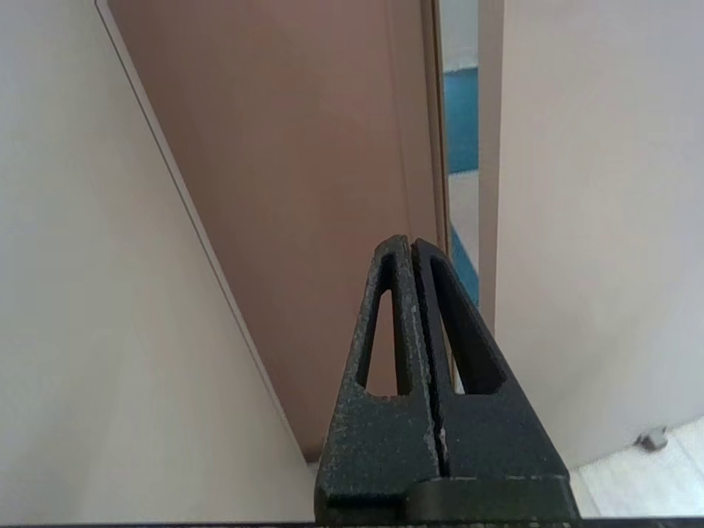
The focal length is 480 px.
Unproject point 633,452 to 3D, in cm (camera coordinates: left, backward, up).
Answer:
(-51.0, -83.7, -33.9)

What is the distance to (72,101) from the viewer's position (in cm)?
37.7

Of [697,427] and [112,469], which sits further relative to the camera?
[697,427]

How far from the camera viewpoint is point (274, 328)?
33.36 inches

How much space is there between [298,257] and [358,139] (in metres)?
0.212

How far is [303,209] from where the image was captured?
721 millimetres

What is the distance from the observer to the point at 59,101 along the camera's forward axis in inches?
14.12

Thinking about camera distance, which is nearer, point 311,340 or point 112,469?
point 112,469

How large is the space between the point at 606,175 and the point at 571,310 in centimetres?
19.7

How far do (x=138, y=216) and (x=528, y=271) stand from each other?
429mm

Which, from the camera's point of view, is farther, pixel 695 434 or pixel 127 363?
pixel 695 434

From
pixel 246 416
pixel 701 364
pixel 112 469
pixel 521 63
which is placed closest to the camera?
pixel 112 469

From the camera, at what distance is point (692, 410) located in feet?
2.760

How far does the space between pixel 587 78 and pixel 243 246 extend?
0.511 metres

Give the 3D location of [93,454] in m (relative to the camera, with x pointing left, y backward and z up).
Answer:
(0.164, -0.307, -0.121)

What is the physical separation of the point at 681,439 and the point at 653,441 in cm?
6.6

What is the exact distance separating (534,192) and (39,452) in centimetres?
47.2

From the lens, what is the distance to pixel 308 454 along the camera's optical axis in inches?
42.13

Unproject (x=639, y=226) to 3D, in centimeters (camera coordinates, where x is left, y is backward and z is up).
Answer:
(-33.3, -54.1, 4.3)

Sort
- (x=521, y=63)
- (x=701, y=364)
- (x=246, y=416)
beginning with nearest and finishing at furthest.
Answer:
(x=521, y=63), (x=246, y=416), (x=701, y=364)

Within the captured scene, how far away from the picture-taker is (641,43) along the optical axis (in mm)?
403

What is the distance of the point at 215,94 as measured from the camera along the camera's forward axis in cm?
61.3

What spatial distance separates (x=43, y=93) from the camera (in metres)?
0.342
